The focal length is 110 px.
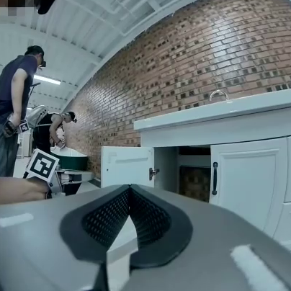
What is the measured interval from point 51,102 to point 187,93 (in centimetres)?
517.7

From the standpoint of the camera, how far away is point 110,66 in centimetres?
158.3

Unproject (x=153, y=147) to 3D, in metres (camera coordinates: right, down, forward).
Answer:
(0.041, 0.009, 0.543)

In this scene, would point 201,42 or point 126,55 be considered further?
point 126,55

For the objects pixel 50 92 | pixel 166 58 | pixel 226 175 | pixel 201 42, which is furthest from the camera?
pixel 50 92

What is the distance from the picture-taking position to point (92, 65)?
2067 mm

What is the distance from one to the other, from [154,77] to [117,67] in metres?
0.859

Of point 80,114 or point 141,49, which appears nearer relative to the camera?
point 141,49

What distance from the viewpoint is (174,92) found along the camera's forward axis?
91.8cm

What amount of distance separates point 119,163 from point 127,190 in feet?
0.987

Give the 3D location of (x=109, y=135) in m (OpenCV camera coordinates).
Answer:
(-0.544, -0.152, 1.565)

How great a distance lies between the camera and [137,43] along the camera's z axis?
1.175 meters

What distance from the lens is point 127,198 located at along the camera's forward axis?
103mm

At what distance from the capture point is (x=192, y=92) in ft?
2.689

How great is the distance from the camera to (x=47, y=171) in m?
0.209

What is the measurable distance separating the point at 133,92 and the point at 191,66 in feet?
2.363

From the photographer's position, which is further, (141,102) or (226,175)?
(141,102)

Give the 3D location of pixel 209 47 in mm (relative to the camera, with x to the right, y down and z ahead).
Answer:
(590, -818, 669)

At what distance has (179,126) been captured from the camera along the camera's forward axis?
0.447 meters

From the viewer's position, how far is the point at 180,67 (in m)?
0.851

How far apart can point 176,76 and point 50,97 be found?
5.057 m

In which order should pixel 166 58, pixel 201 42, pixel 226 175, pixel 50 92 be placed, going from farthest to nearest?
1. pixel 50 92
2. pixel 166 58
3. pixel 201 42
4. pixel 226 175

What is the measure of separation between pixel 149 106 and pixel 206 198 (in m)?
0.977
